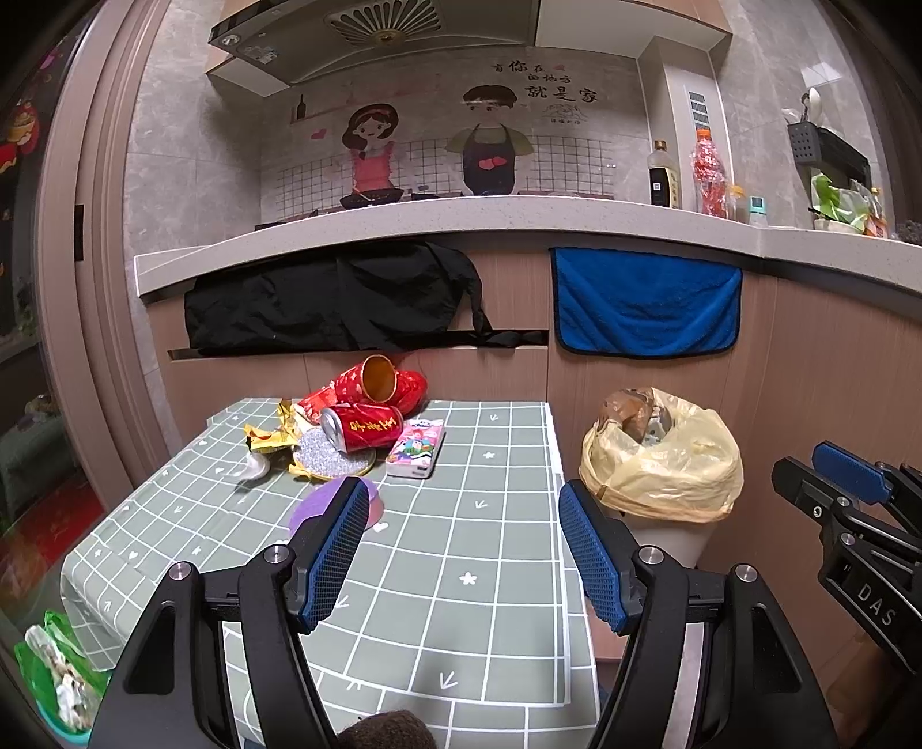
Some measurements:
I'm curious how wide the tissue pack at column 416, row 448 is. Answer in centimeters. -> 5.5 centimeters
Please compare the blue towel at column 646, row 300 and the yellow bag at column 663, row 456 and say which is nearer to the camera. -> the yellow bag
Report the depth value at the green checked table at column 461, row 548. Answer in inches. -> 12.1 inches
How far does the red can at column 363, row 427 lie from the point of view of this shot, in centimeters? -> 41.7 centimeters
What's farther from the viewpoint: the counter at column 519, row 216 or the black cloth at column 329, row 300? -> the black cloth
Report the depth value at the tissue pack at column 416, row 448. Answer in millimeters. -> 428 millimeters
